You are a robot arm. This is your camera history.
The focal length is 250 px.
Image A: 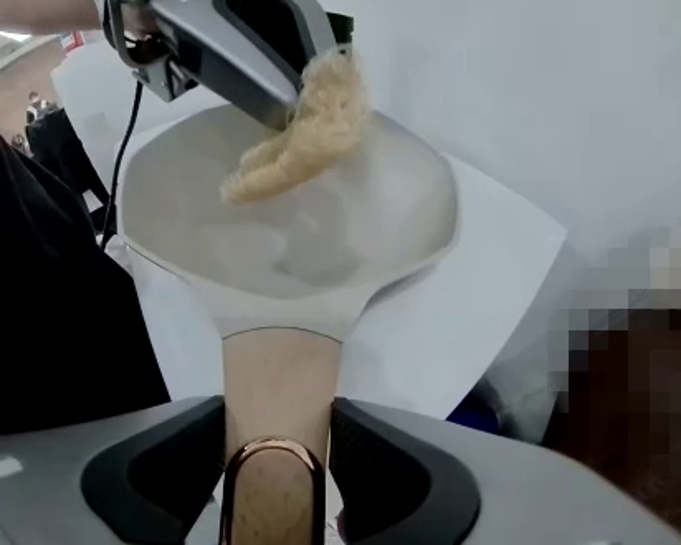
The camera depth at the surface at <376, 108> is 16.5 inches.
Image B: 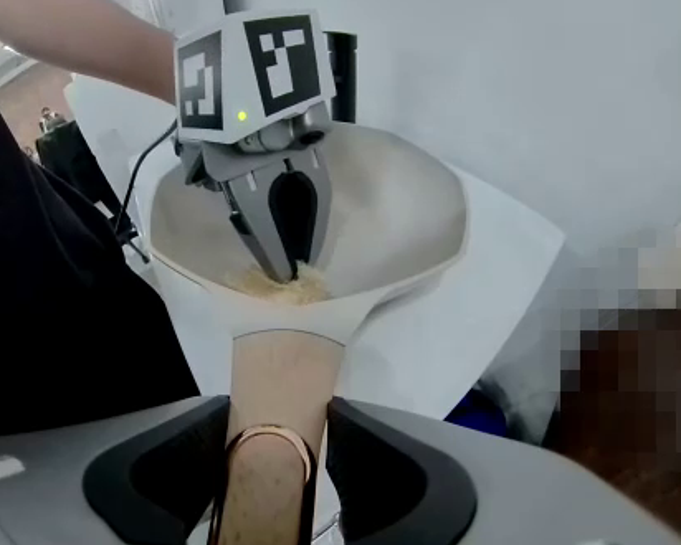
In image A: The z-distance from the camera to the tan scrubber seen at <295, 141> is 3.5 inches.
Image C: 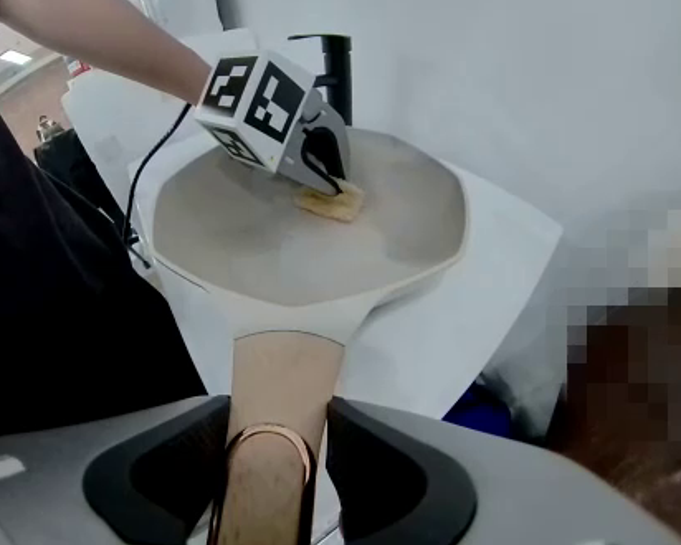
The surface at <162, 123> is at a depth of 19.1 inches.
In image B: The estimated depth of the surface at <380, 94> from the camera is 16.2 inches.
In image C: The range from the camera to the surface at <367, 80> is 16.0 inches.
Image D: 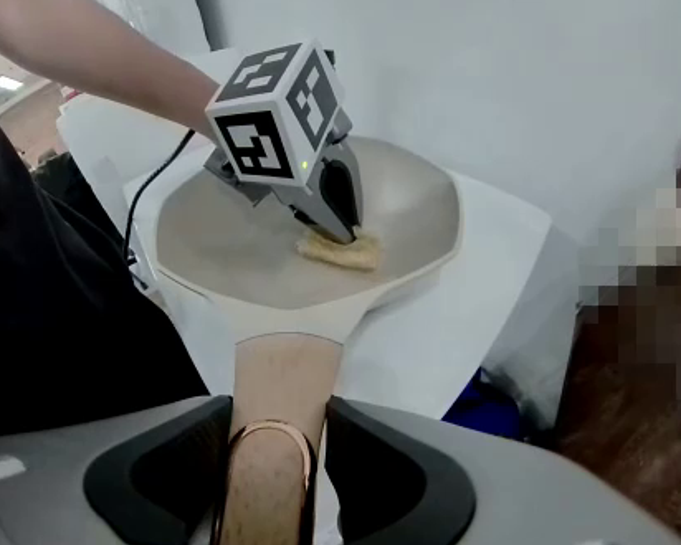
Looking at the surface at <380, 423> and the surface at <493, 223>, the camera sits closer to the surface at <380, 423>.
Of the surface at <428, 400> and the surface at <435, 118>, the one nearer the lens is the surface at <428, 400>.
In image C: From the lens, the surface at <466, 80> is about 11.6 inches away.
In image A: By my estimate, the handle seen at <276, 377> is 3.6 inches from the camera.
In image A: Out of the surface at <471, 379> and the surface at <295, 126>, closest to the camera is the surface at <295, 126>.
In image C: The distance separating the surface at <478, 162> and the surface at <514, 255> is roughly 7.2 inches.
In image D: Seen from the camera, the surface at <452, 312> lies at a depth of 8.0 inches.
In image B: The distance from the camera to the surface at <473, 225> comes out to 11.0 inches.
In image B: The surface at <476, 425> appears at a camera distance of 15.1 inches.
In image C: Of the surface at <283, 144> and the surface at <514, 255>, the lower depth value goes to the surface at <283, 144>.
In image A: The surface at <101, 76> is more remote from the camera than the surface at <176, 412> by 10.4 inches.
